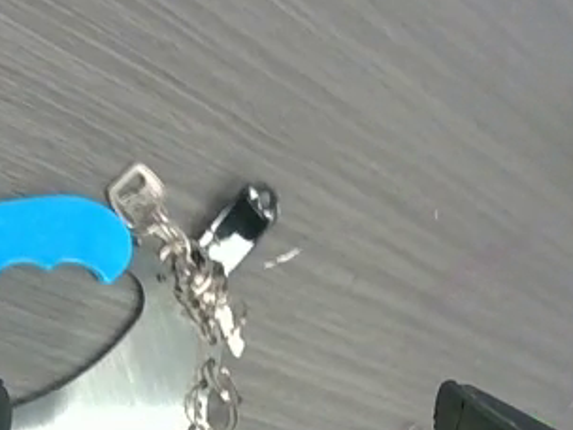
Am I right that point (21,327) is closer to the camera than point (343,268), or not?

yes

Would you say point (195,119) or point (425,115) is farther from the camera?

point (425,115)

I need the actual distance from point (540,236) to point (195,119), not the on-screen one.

about 25.4 cm

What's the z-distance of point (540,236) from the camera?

about 47.4 cm

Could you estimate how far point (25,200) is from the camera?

about 26.9 cm

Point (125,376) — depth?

about 28.7 cm

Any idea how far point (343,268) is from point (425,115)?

about 10.5 cm

